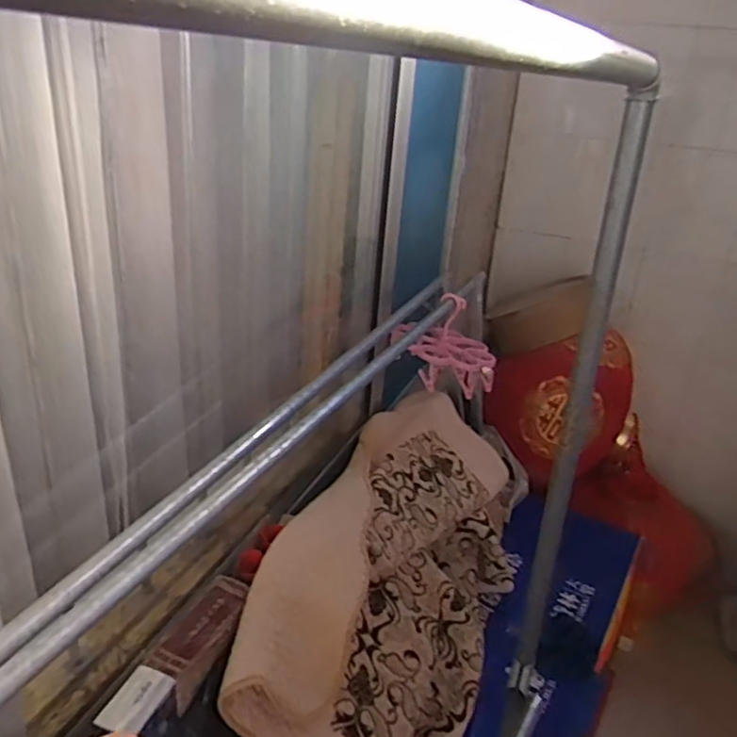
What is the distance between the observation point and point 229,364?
1368 mm

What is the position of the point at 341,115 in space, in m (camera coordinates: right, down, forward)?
(-0.052, -0.486, 1.223)

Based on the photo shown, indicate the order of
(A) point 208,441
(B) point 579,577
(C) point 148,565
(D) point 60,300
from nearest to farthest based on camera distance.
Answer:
(C) point 148,565
(D) point 60,300
(A) point 208,441
(B) point 579,577

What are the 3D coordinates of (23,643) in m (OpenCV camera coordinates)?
(-0.295, 0.234, 0.544)

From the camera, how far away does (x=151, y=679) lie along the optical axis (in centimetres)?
72.1

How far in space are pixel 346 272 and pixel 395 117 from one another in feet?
1.060

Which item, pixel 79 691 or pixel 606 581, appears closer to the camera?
pixel 79 691

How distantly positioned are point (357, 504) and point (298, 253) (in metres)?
0.538

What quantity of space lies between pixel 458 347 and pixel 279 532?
61.3 cm

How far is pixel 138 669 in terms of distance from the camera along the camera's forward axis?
74.7 cm

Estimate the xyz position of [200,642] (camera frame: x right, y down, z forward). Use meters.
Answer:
(-0.215, 0.350, 0.814)

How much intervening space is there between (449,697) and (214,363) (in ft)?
2.643

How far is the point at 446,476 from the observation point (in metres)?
1.392

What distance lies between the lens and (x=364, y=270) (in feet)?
4.340

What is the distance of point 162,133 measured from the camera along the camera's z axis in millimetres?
1037

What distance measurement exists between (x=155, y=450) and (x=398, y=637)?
58.4cm

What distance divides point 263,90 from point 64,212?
52.1cm

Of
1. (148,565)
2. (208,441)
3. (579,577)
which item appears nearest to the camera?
(148,565)

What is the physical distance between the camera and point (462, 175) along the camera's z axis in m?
1.669

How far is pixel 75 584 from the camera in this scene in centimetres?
59.8

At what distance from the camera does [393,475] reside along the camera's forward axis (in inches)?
50.88

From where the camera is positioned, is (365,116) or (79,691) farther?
(365,116)

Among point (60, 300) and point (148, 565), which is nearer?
point (148, 565)
